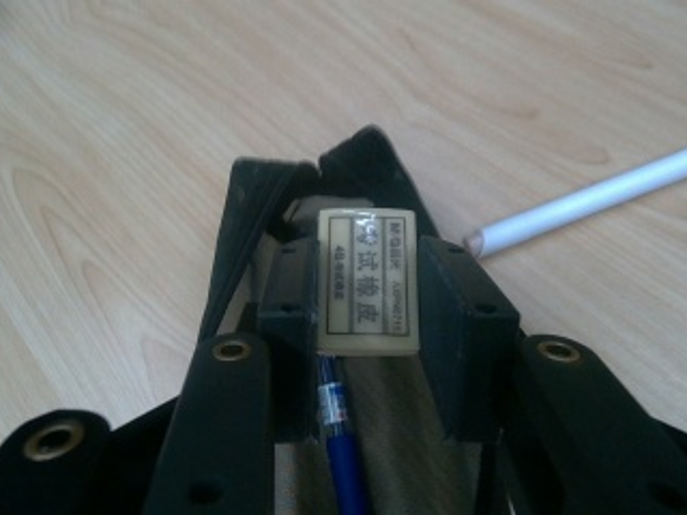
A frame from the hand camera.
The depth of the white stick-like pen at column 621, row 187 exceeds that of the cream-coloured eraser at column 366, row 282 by 10.5 centimeters.
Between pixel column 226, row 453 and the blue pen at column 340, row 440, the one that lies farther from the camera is the blue pen at column 340, row 440.
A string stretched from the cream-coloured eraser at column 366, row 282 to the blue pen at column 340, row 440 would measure 10.1 centimeters.
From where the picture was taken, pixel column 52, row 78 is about 30.1 centimeters away.
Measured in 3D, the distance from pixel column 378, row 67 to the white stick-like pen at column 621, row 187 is 14.4 centimeters.
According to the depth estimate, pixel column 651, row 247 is 21.4 centimeters from the camera.
